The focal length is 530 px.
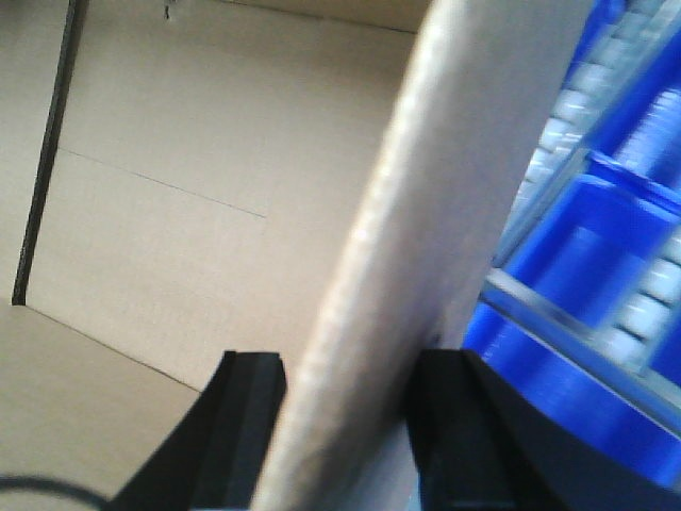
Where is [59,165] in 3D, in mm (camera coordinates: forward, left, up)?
(407, 215, 55)

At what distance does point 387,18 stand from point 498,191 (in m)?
0.194

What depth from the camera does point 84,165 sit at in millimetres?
399

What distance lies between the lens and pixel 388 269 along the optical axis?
0.077 meters

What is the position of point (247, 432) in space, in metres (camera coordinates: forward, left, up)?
(0.085, 0.015, -0.031)

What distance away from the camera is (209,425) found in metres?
0.084

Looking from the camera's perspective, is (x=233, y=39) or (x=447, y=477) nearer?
(x=447, y=477)

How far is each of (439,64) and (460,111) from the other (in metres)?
0.011

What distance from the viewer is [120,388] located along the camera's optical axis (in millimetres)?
345

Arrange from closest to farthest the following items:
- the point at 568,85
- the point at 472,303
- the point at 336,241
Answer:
the point at 472,303
the point at 336,241
the point at 568,85

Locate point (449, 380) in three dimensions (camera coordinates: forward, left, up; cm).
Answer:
(9.8, -2.0, -2.7)

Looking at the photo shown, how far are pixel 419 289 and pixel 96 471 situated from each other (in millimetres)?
249

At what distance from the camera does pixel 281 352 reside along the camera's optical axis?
33.9 cm

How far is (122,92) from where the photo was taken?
1.272 feet

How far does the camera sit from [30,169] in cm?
41.2

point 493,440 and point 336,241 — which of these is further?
point 336,241

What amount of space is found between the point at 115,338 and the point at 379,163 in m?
0.361

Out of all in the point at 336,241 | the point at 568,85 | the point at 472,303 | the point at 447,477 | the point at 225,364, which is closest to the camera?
the point at 447,477

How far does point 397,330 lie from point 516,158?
9.7 cm

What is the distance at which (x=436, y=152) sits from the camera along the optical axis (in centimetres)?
8.1

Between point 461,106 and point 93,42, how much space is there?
39.1cm

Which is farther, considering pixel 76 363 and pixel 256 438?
pixel 76 363

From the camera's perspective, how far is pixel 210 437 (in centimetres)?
8.2
